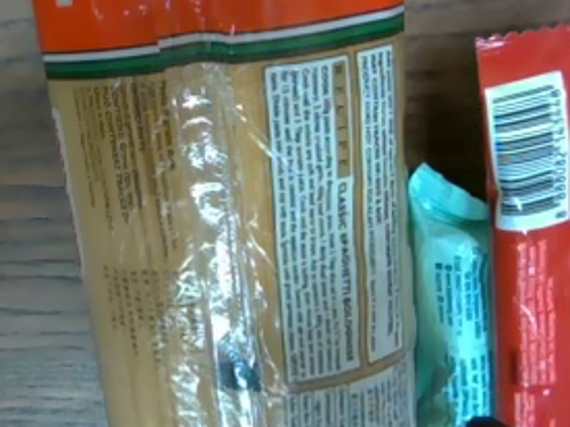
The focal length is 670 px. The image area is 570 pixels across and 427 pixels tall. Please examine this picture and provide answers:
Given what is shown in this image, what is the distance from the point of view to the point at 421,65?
0.185m

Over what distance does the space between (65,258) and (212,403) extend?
2.19 inches

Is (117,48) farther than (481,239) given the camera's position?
No

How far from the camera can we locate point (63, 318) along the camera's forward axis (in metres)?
0.183

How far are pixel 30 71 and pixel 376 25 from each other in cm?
8.3

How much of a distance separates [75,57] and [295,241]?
62 mm

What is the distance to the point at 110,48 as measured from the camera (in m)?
0.133

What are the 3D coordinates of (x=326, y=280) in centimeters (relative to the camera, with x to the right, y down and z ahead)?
(0.8, 1.5, 15.7)

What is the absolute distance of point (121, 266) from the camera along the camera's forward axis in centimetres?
15.2

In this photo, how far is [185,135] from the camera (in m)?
0.139

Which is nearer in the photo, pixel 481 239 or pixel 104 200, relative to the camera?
pixel 104 200

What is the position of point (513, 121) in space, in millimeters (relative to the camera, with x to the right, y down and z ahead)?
(45, -19, 148)

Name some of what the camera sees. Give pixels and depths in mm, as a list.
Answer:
- long pasta pack [224, 144]: 140 mm
- red pack [554, 266]: 163 mm

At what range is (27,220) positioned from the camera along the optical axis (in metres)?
0.172

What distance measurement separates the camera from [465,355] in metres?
0.183

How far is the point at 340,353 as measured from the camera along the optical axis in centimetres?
16.4

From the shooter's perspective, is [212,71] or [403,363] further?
[403,363]

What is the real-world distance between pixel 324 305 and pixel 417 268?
0.099 ft
